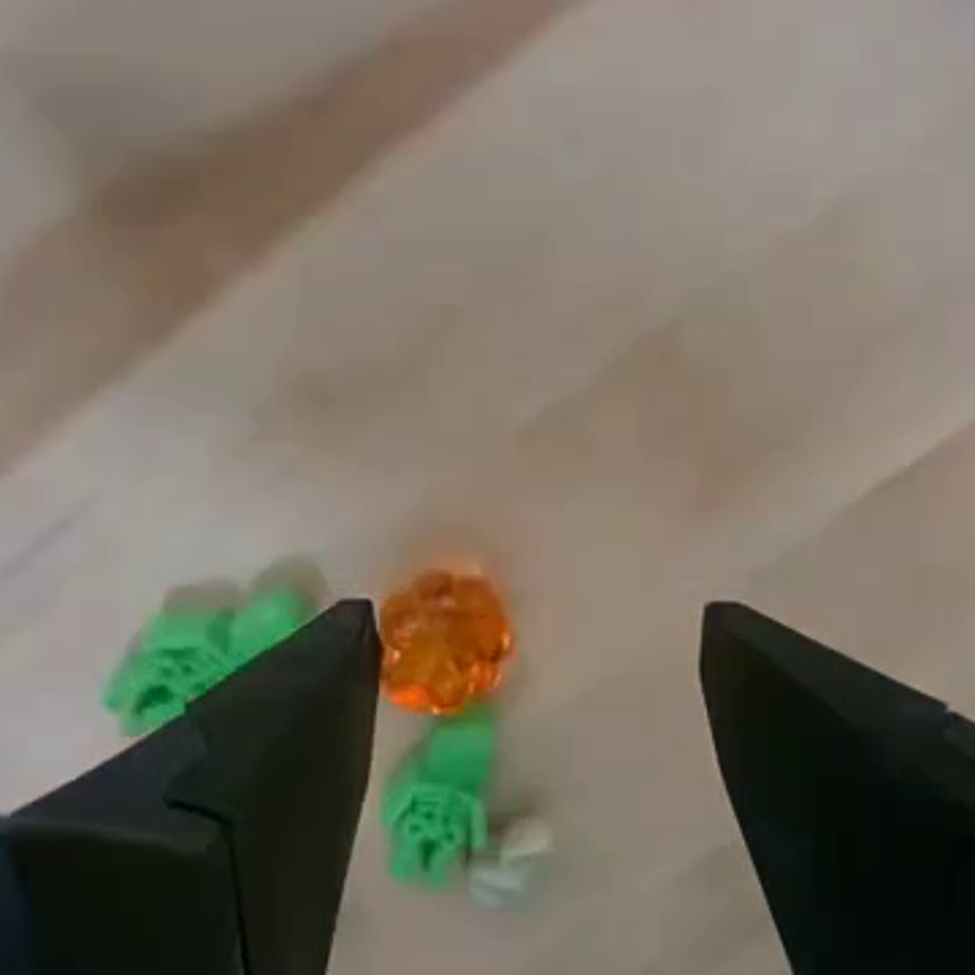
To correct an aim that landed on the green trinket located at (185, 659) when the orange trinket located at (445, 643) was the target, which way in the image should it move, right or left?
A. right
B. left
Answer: A.
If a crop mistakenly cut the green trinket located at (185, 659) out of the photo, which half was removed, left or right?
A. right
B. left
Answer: B.
